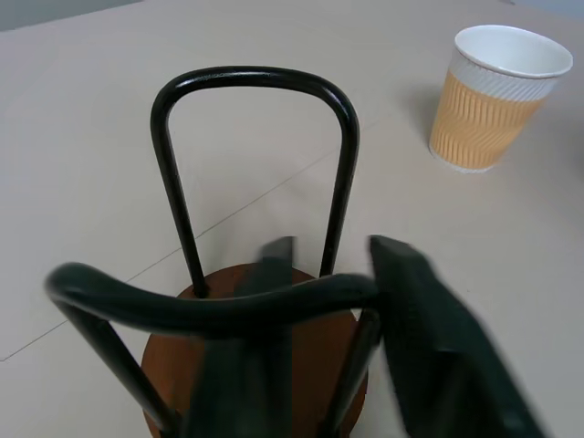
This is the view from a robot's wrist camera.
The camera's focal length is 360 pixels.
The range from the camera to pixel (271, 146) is 29.4 centimeters.
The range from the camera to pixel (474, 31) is 25.2 centimeters.
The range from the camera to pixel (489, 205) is 25.6 centimeters.
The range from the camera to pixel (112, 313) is 6.2 centimeters.
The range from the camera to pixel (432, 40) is 43.7 centimeters.
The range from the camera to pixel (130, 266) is 21.4 centimeters.
